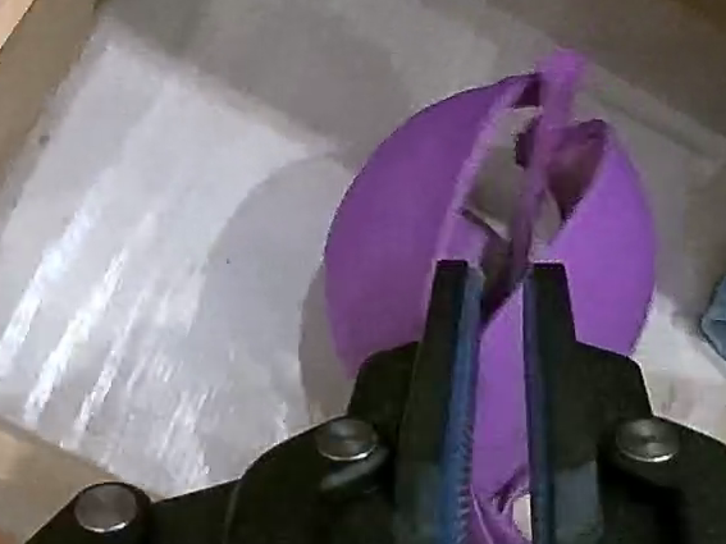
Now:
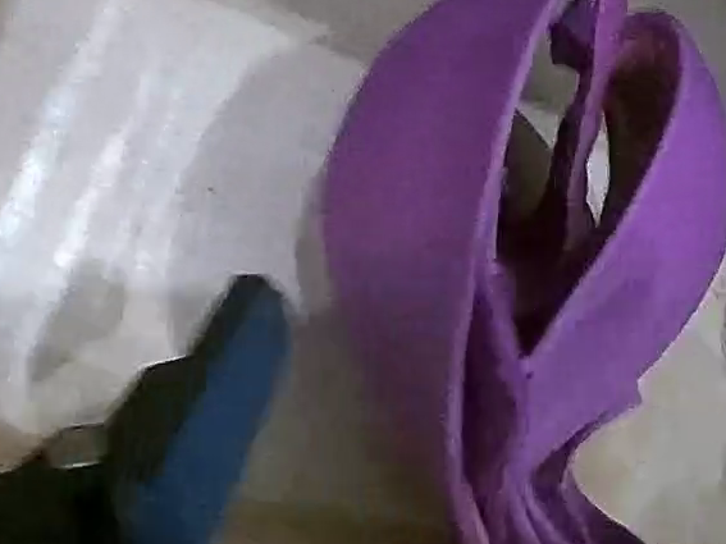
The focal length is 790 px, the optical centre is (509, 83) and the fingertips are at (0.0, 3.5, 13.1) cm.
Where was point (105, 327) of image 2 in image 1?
[125, 359]
